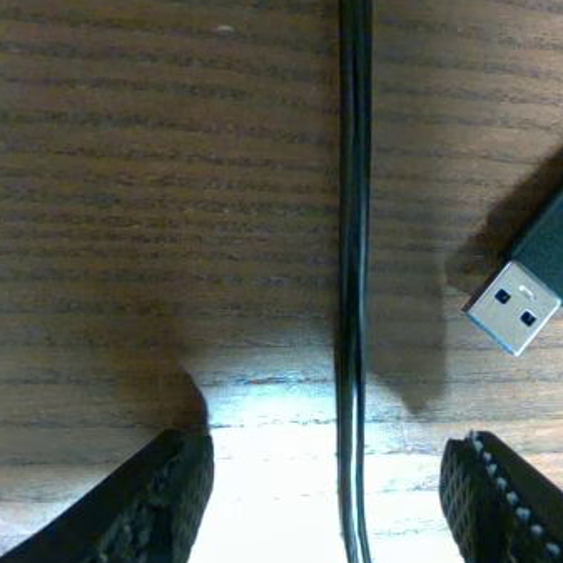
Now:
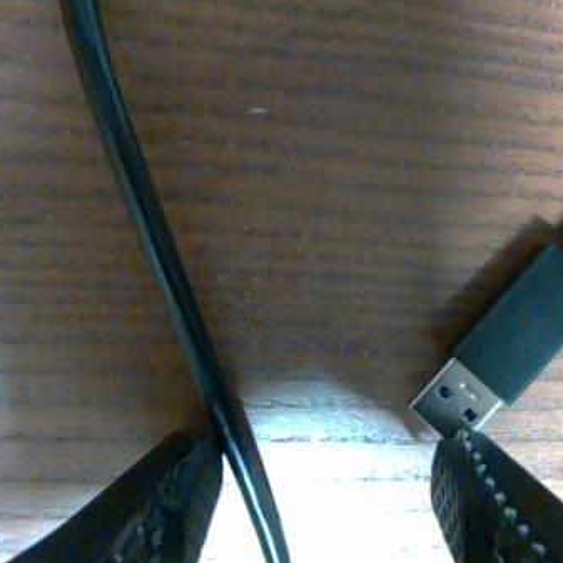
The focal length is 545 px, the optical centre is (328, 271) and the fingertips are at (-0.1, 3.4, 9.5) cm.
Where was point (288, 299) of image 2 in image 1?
[263, 233]
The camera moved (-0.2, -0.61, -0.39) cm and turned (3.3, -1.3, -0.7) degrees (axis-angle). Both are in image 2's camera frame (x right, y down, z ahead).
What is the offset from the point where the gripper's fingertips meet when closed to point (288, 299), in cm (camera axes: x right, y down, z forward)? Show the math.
Match in image 1: (263, 233)
Lens distortion: small
Corrected for the turn = (263, 233) rotated by (-3.3, 1.3, 0.7) degrees = (276, 264)
Shift in y = 264 − 299 = -35 px
Pixels from centre = 264 − 271 = -7 px
Depth = (focal length × move down − pixels from centre × move ahead) / shift = (545 × (-0.61) − (-7) × (-0.39)) / (-35) = (-332.45 − 2.73) / (-35) = -335.18 / (-35) = 9.6 cm
Right of the camera = (x − centre x) × depth / focal length = (288 − 328) × 9.6 / 545 = -0.7 cm
Down from the camera = (y − centre y) × depth / focal length = (299 − 271) × 9.6 / 545 = 0.5 cm
From the fingertips = (right, down, depth) − fingertips = (-0.7, 0.5, 9.6) − (-0.1, 3.4, 9.5) = (-0.6, -2.9, 0.1) cm
Between the fingers? no
